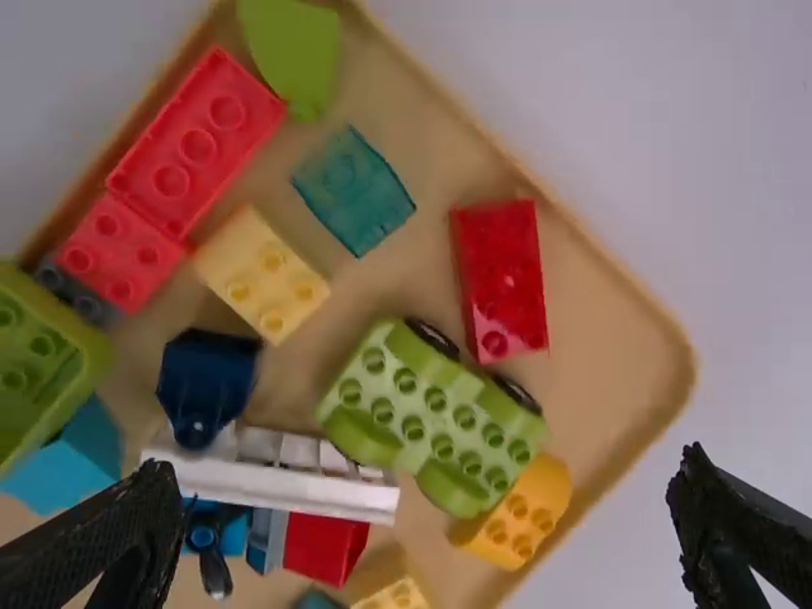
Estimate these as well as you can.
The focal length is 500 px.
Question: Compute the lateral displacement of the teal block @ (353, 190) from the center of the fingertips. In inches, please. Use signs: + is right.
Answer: -1.0

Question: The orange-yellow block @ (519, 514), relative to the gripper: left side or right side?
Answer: right

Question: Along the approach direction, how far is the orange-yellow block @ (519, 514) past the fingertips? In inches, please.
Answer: 3.8

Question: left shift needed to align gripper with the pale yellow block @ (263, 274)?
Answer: Yes.

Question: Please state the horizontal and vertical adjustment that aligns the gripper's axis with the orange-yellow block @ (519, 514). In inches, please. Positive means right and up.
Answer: (1.9, -4.6)

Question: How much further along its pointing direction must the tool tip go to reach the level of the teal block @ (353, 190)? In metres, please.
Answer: 0.119

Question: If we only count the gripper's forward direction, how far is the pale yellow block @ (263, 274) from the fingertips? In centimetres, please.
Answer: 10.5

